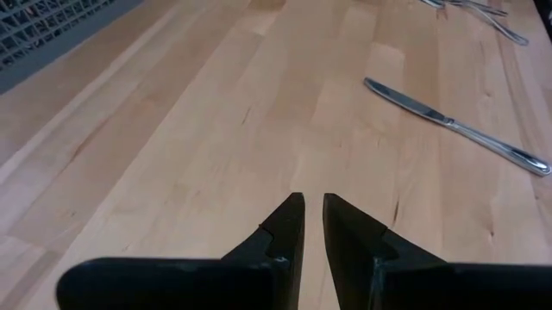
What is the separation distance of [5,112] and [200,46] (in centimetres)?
20.4

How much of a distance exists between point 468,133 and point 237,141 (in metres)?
0.252

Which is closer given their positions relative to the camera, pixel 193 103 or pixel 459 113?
pixel 193 103

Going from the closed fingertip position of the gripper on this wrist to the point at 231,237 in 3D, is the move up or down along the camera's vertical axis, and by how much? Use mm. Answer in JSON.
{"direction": "down", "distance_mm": 44}

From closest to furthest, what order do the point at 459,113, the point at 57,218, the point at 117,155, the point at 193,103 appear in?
the point at 57,218 → the point at 117,155 → the point at 193,103 → the point at 459,113

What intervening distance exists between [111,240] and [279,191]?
0.136 meters

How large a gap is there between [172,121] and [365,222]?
0.793 feet

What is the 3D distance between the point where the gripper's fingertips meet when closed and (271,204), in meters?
0.132

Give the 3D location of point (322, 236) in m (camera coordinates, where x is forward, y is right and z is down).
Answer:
(0.229, 0.036, 0.064)

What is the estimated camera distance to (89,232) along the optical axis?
0.211 metres

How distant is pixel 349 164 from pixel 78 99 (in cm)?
27.9

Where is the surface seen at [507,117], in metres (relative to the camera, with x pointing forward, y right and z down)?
(0.330, 0.274, -0.048)

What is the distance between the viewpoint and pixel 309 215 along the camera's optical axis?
23.7 centimetres

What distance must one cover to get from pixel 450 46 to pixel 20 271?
535mm

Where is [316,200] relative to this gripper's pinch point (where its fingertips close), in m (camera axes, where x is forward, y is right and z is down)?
(0.136, 0.023, 0.018)

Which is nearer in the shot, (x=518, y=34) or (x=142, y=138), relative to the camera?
(x=142, y=138)

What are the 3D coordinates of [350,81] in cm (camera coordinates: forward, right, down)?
(33.7, 8.7, -9.3)

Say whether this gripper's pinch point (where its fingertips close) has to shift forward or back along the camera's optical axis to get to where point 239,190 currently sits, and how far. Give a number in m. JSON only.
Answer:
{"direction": "forward", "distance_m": 0.133}

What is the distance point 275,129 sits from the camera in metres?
0.284

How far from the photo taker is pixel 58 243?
0.204m

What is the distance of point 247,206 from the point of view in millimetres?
236

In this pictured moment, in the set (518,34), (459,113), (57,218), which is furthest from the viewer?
(518,34)

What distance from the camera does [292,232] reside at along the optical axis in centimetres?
7.3

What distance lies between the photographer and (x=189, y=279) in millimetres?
35

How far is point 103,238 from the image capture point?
0.209m

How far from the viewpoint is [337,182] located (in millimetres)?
258
